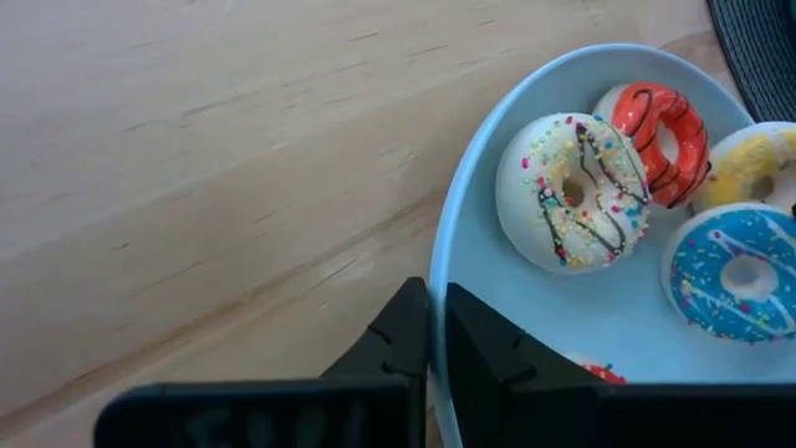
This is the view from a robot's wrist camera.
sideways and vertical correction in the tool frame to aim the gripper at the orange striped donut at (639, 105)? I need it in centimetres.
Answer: Go 6.6 cm to the right and 4.9 cm up.
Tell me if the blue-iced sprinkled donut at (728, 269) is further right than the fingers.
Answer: Yes
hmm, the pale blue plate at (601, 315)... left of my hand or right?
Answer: Right for the pale blue plate at (601, 315).
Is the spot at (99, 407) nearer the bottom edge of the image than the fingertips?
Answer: Yes.
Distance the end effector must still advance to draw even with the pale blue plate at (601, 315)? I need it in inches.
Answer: 0.9 in more.
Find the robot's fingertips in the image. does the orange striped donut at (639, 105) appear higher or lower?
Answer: In the image, the orange striped donut at (639, 105) appears higher than the robot's fingertips.
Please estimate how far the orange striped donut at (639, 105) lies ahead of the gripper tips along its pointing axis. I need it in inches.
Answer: That'd be 1.5 in.
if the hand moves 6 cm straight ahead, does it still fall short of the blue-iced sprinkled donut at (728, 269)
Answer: No
